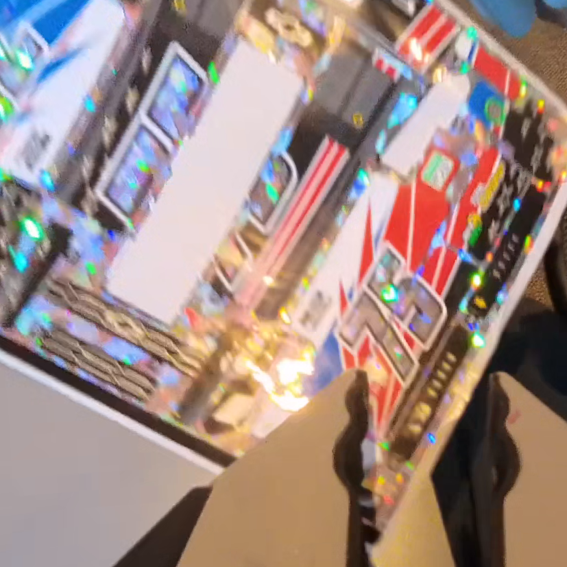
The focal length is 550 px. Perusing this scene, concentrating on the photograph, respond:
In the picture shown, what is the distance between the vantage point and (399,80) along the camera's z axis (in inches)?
7.22

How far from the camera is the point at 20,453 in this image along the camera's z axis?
17.0cm

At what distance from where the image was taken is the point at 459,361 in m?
0.167

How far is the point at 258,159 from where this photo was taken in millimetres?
181

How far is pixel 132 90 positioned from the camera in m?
0.187

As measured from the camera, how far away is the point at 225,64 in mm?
186

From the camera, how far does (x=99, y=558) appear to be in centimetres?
15.2

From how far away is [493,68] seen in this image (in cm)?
18.4
